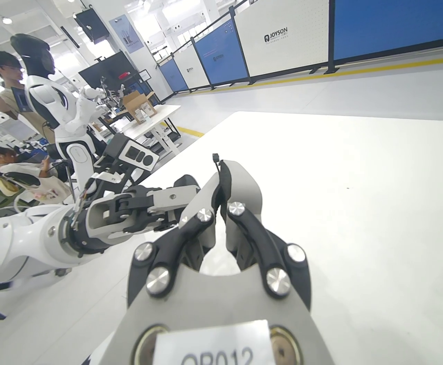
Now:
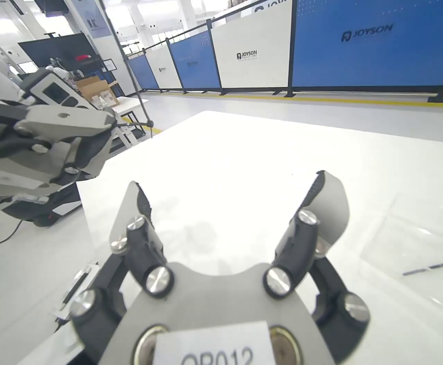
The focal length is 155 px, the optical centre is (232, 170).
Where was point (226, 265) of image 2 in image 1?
hidden
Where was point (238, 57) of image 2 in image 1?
[266, 39]
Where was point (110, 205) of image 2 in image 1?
hidden
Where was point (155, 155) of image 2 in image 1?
[196, 166]
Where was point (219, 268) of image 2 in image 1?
hidden
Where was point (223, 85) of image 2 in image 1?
[251, 74]
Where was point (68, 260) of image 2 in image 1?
[135, 249]
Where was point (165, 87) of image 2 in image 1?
[194, 87]
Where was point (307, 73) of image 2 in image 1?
[351, 40]
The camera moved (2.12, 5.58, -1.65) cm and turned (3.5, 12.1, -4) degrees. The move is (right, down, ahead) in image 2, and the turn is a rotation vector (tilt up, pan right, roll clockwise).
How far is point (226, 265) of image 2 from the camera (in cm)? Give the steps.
Same point in image 1: hidden, so can't triangulate
Depth by eye ~ 22.6 cm
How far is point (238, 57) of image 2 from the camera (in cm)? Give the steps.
Same point in image 1: (266, 39)
Lens distortion: small
Without the rotation = (266, 39) rotated by (-3.5, -12.1, 4) degrees = (240, 59)
Disparity in x = 240 - 238 = 2 px, too small to triangulate
Depth by eye ~ 258.2 cm
